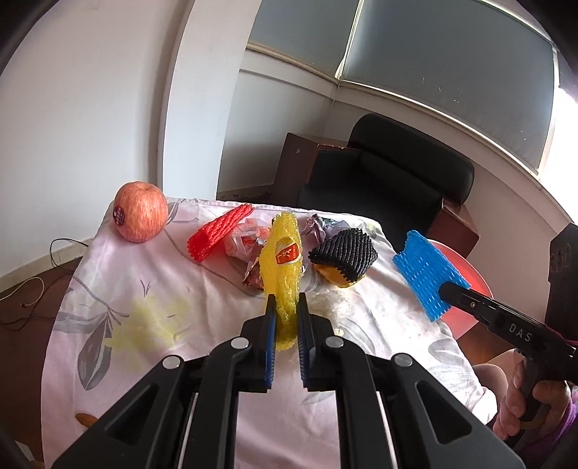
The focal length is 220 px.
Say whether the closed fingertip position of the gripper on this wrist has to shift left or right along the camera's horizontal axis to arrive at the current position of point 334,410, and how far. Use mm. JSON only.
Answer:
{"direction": "right", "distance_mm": 43}

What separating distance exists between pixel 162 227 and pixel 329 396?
28.5 centimetres

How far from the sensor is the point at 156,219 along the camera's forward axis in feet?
0.828

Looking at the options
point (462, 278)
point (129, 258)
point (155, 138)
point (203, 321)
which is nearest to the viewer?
point (462, 278)

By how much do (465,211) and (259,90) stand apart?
1.261 meters

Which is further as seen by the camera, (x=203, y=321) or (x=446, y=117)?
(x=446, y=117)

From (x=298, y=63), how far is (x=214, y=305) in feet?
4.506

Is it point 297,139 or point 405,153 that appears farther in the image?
point 405,153

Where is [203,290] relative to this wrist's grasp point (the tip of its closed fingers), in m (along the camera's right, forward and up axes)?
(-0.092, 0.101, -0.016)

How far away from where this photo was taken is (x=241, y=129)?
44.87 inches

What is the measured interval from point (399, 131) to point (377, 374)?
1.412 m

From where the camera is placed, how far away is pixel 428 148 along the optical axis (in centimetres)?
100.6

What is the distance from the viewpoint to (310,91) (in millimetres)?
1264

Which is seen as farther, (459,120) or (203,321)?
(459,120)

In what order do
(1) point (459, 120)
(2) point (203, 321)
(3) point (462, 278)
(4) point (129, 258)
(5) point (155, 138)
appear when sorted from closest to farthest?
(3) point (462, 278)
(2) point (203, 321)
(4) point (129, 258)
(5) point (155, 138)
(1) point (459, 120)

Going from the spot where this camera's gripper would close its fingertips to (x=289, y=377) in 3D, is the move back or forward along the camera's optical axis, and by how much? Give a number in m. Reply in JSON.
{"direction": "forward", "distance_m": 0.048}

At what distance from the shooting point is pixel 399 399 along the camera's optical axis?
1.95 inches

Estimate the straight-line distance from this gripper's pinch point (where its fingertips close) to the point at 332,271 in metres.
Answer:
0.170

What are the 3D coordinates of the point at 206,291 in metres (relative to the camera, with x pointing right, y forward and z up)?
(-0.089, 0.231, -0.052)

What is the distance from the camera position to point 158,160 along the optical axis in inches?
29.30

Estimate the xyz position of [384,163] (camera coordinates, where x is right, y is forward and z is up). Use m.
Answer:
(0.558, 1.138, 0.467)

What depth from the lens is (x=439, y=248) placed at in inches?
17.20

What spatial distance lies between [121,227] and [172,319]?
0.142 metres

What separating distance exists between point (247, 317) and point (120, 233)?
0.665ft

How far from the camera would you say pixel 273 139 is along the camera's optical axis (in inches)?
52.97

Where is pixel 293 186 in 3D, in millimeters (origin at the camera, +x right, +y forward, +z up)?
(27, 1004, 267)

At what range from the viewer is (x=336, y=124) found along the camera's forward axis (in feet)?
5.053
